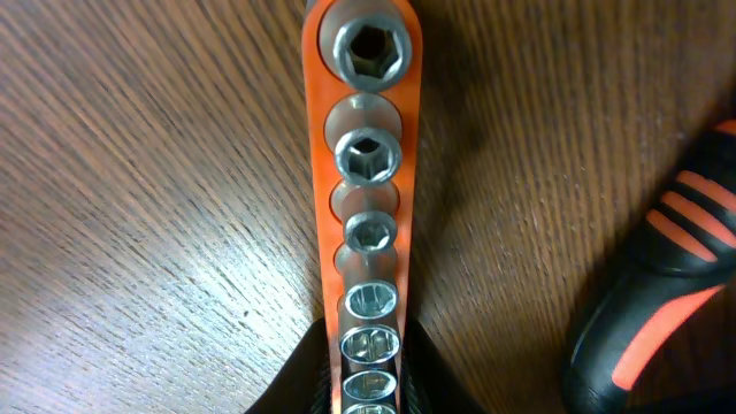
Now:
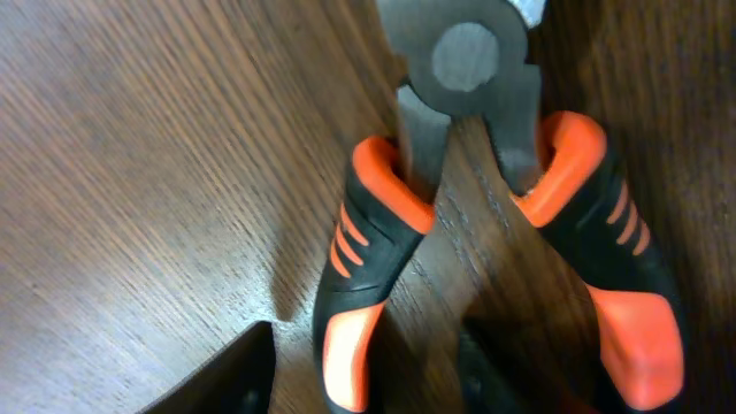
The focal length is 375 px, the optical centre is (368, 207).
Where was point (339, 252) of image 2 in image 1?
[707, 239]
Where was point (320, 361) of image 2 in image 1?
[620, 348]
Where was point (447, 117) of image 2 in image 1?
out of view
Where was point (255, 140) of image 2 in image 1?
[591, 132]
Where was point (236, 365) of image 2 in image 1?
on the gripper
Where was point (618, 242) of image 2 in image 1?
out of view
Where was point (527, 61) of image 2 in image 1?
out of view
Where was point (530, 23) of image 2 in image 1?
out of view
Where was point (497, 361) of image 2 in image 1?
on the gripper
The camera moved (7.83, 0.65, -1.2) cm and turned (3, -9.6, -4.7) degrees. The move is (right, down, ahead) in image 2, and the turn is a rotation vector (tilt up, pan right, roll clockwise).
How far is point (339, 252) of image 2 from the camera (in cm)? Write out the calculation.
Same point in image 1: (707, 239)
Lens distortion: small
Without the rotation = (707, 239) rotated by (-3, 9.6, 4.7) degrees = (841, 304)
Shift in x = 841 - 339 = 502 px
Pixels from centre = 841 - 368 = 473 px
Depth = (focal length · move right - pixels from centre · move ahead) / shift = (375 · 7.83 - 473 · (-1.2)) / 502 = (2936.25 - (-567.6)) / 502 = 3503.85 / 502 = 7.0 cm
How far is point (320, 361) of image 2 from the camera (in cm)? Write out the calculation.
Same point in image 1: (620, 348)
Lens distortion: small
Without the rotation = (620, 348) rotated by (-3, 9.6, 4.7) degrees = (716, 420)
Shift in x = 716 - 320 = 396 px
Pixels from centre = 716 - 368 = 348 px
Depth = (focal length · move right - pixels from centre · move ahead) / shift = (375 · 7.83 - 348 · (-1.2)) / 396 = (2936.25 - (-417.6)) / 396 = 3353.85 / 396 = 8.5 cm
